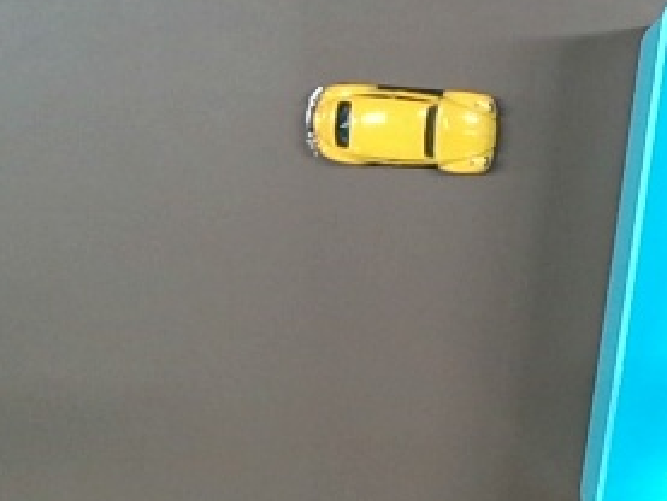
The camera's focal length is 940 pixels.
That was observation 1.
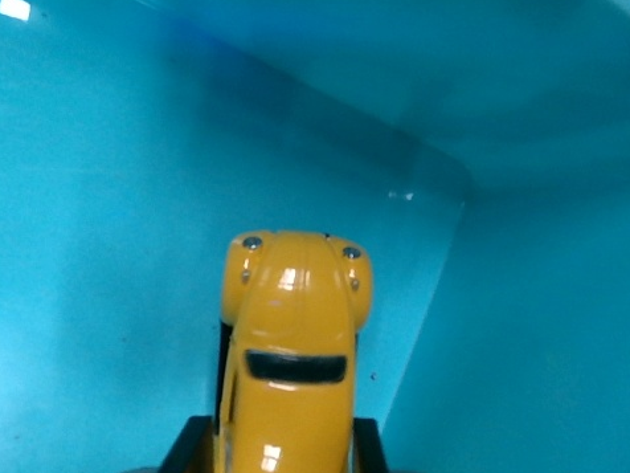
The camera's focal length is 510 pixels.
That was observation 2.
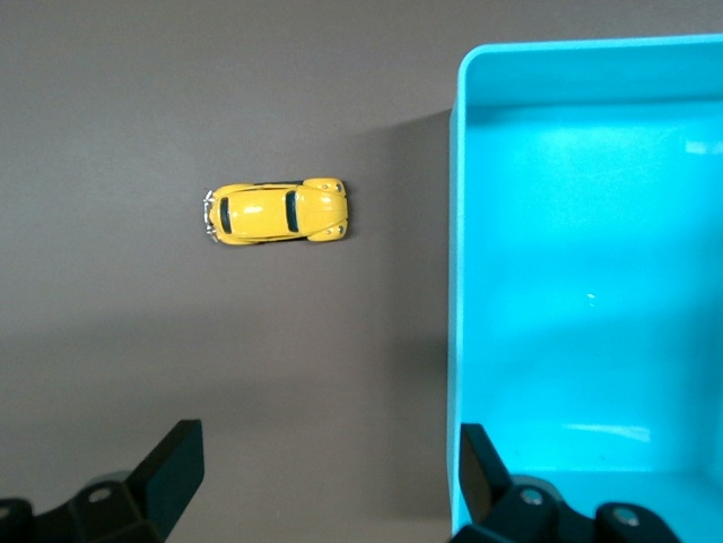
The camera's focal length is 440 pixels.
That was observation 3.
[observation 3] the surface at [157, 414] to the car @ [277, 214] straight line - 216 millimeters.
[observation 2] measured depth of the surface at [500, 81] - 132 millimeters.
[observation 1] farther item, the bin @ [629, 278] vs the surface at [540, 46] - The surface at [540, 46].
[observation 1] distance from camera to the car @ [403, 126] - 526 millimeters.
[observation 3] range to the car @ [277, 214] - 319 millimeters.
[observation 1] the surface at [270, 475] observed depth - 607 millimeters.
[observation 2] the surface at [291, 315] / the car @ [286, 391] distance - 21 millimeters.
